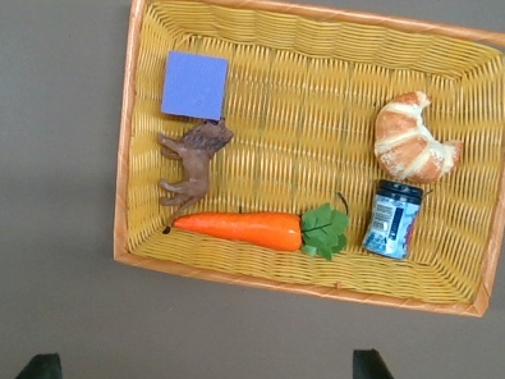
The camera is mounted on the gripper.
(1) In the direction the fingers point, how far is the woven basket at pixel column 313, row 71 ahead of the jaws?
A: 398 millimeters B: 182 millimeters
Solution: A
(2) How much do the fingers need to go left or right to get in line with the croissant at pixel column 411, row 154?
A: 186 millimeters to the left B: 186 millimeters to the right
Solution: B
(3) Checking alignment with the woven basket at pixel column 313, row 71: does the arm go left or right?
A: left B: right
Solution: B
(4) How much more must the gripper move forward for its fingers to be level with the croissant at pixel column 411, row 154?
A: 78 millimeters B: 164 millimeters C: 344 millimeters
Solution: C
